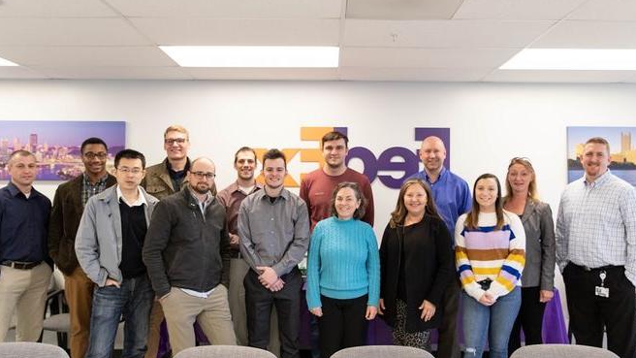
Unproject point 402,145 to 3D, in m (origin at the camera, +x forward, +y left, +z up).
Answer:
(4.95, -0.83, 0.33)

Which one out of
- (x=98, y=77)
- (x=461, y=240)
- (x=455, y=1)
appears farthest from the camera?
(x=98, y=77)

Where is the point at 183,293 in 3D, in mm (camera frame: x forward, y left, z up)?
(3216, 849, -725)

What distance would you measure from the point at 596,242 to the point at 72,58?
13.6 ft

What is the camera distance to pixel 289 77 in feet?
15.6

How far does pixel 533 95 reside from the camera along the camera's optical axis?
194 inches

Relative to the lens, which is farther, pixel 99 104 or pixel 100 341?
pixel 99 104

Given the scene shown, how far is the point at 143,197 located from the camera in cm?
343

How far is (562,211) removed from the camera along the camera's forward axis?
365 centimetres

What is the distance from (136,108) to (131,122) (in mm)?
149

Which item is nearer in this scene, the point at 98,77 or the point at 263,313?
the point at 263,313

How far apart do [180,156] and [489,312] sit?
2.46 metres

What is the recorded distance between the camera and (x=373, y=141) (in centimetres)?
496

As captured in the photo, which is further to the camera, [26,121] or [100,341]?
[26,121]

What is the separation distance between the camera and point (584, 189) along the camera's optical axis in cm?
353

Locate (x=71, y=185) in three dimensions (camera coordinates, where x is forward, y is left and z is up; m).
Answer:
(3.75, 1.81, -0.05)

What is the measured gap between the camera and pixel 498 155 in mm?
4951

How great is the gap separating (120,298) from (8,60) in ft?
7.73

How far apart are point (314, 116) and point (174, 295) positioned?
7.78ft

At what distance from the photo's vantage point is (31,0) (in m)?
2.83

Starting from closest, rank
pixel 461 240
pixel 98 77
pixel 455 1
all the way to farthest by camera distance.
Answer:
pixel 455 1 < pixel 461 240 < pixel 98 77

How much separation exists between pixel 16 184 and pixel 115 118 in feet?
4.50

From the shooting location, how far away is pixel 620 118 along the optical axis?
4.85 meters
